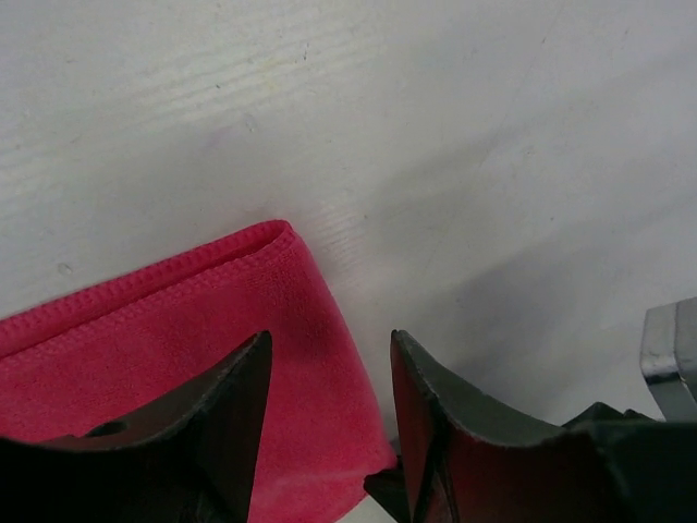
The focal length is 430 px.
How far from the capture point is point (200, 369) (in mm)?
180

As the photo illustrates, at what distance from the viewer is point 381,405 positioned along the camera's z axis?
0.732 feet

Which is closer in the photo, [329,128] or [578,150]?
[329,128]

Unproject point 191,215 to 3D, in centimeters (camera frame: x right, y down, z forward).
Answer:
(-6.6, -2.0, 17.0)

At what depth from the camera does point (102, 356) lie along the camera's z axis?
165 mm

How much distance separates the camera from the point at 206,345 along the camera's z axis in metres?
0.178

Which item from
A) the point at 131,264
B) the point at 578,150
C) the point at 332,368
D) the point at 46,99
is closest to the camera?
the point at 46,99

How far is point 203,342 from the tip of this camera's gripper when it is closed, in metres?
0.063

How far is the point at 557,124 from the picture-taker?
0.688 ft

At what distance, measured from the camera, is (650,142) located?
231 mm

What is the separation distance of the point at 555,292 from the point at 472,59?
134 millimetres

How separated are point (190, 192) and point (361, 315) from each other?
0.094 meters

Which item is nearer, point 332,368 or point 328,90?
point 328,90

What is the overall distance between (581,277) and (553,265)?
2.2 cm

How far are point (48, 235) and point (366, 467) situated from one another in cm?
17.3

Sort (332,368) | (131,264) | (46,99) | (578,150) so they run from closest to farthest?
(46,99)
(131,264)
(332,368)
(578,150)

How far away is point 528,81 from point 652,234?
12.8 centimetres

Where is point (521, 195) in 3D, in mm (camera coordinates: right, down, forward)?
(84, -35, 214)

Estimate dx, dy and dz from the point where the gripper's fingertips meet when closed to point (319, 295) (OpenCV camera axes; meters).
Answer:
(-0.007, -0.011, 0.036)

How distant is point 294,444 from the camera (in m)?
0.197

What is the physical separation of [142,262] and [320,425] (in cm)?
10.8

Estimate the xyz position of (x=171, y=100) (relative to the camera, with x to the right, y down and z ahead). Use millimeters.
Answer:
(-69, -61, 157)

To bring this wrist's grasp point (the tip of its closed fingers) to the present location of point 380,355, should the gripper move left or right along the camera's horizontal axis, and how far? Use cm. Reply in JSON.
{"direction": "right", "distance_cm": 2.1}

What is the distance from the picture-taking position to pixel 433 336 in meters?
0.221

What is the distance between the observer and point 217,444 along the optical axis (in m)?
0.084

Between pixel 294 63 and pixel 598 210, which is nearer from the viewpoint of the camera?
pixel 294 63

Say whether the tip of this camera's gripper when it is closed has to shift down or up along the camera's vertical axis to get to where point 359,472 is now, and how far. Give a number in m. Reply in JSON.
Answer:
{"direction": "down", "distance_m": 0.080}
